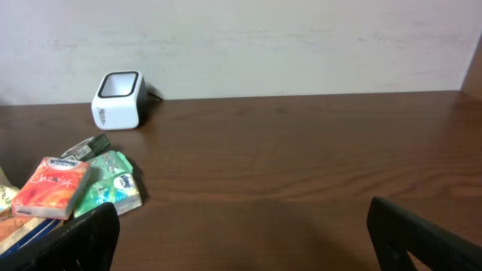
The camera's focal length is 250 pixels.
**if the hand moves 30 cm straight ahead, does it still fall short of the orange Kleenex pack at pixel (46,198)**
no

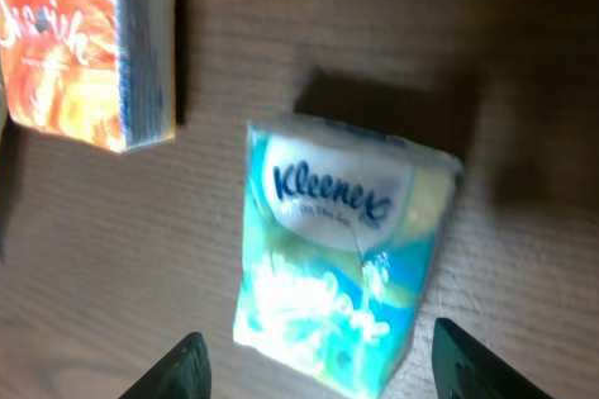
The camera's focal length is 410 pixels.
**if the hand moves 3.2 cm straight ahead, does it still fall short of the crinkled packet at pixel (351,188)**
no

